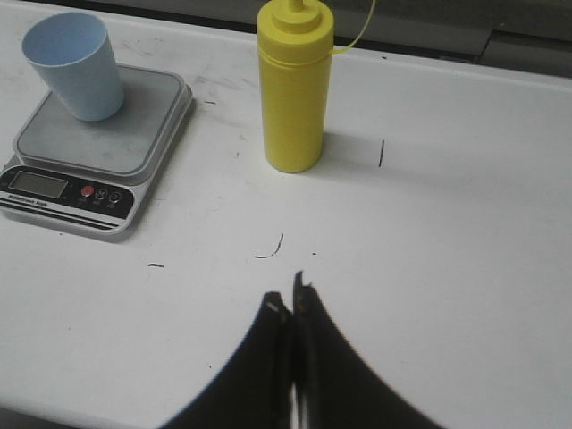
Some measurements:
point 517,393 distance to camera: 35.3 centimetres
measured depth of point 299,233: 43.3 centimetres
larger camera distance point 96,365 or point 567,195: point 567,195
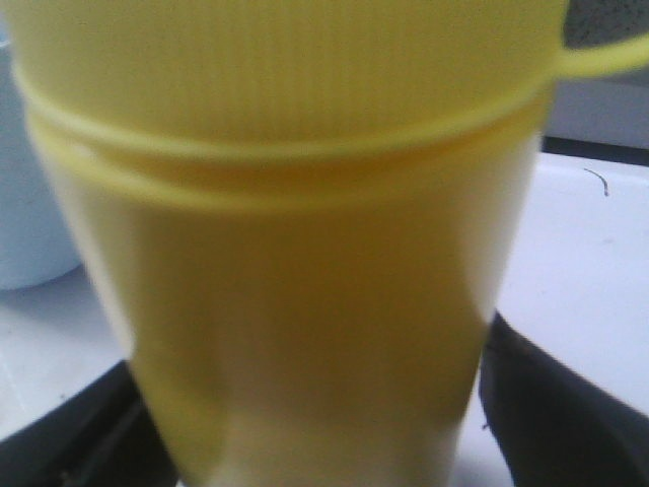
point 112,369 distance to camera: 9.5 centimetres
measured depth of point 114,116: 15.8 centimetres
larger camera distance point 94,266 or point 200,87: point 94,266
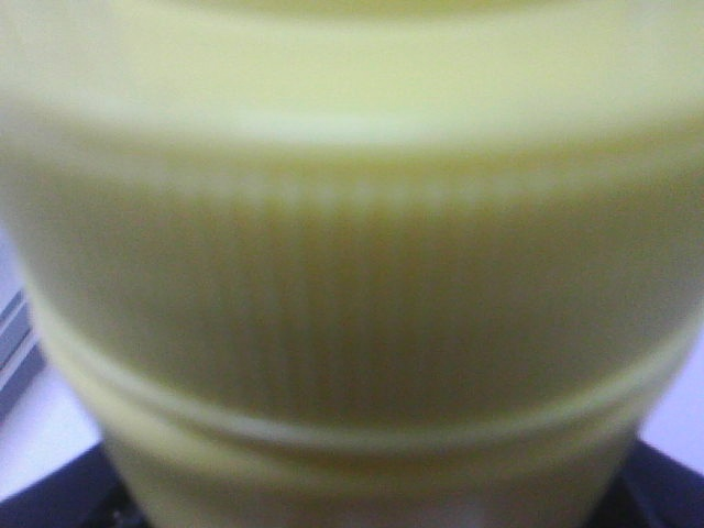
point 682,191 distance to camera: 22.7 centimetres
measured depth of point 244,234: 17.7 centimetres
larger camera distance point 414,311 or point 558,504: point 414,311
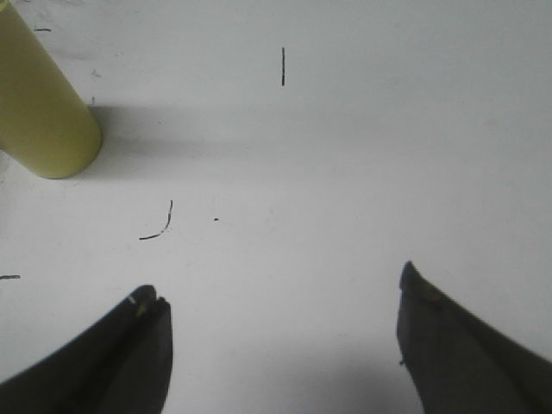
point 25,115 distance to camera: 25.0 centimetres
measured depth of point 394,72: 36.8 centimetres
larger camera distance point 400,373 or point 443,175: point 443,175
